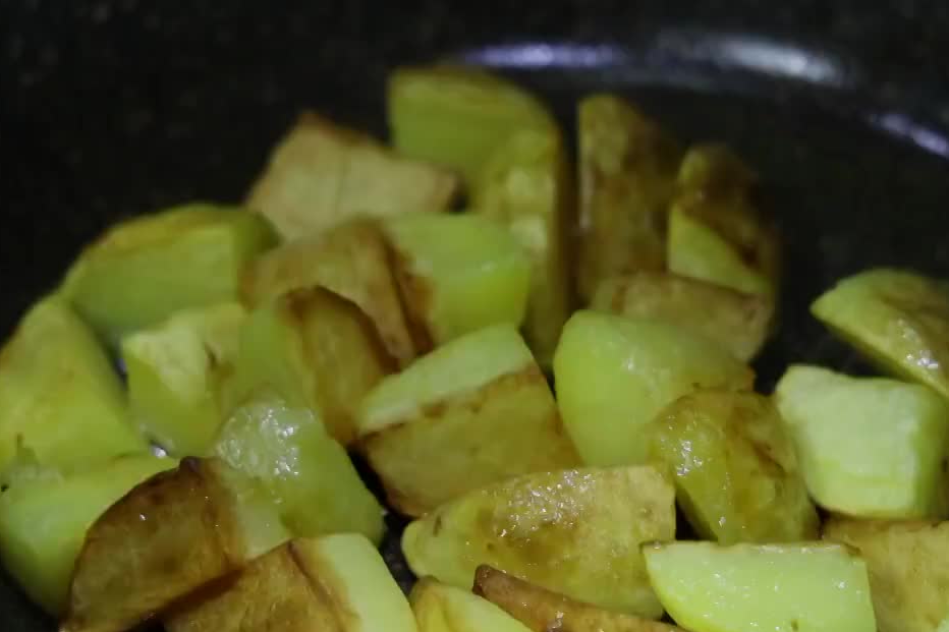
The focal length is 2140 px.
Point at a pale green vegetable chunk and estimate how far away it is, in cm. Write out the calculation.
Position in the image: (769, 599)
Edges: (650, 572), (875, 625)
Apparent size = sqrt((875 - 650)**2 + (625 - 572)**2) = 231 px
Real size ~ 3.3 cm
Depth = focal length * real size / apparent size = 2140 * 3.3 / 231 = 30.6 cm
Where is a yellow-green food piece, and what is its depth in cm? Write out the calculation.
Position in the image: (534, 225)
Edges: (520, 130), (551, 363)
Apparent size = sqrt((551 - 520)**2 + (363 - 130)**2) = 235 px
Real size ~ 4.1 cm
Depth = focal length * real size / apparent size = 2140 * 4.1 / 235 = 37.3 cm
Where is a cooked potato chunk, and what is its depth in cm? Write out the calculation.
Position in the image: (554, 533)
Edges: (403, 538), (673, 530)
Apparent size = sqrt((673 - 403)**2 + (538 - 530)**2) = 270 px
Real size ~ 4.0 cm
Depth = focal length * real size / apparent size = 2140 * 4.0 / 270 = 31.7 cm
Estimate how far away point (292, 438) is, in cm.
32.4
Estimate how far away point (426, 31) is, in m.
0.436
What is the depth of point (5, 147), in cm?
39.0
